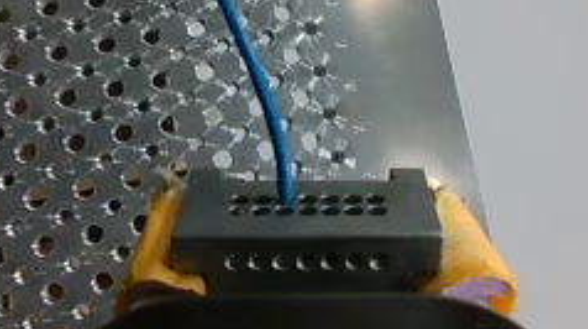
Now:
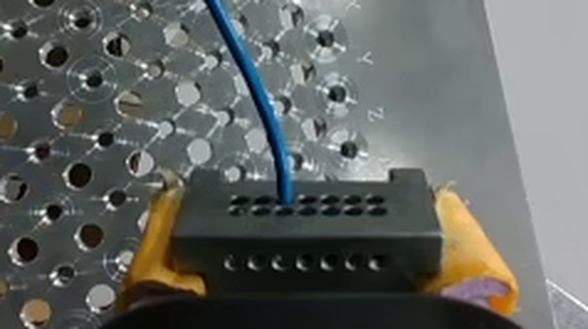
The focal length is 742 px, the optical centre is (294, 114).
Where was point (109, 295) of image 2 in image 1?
out of view
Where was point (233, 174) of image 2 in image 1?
hidden
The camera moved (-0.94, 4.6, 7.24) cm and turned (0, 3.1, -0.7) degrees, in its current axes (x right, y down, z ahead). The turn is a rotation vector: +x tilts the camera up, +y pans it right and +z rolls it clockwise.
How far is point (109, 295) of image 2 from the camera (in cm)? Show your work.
Same point in image 1: out of view, so can't triangulate
Depth ≈ 24.0 cm
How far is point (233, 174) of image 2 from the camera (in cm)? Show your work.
Same point in image 1: hidden, so can't triangulate
Depth ≈ 25.1 cm
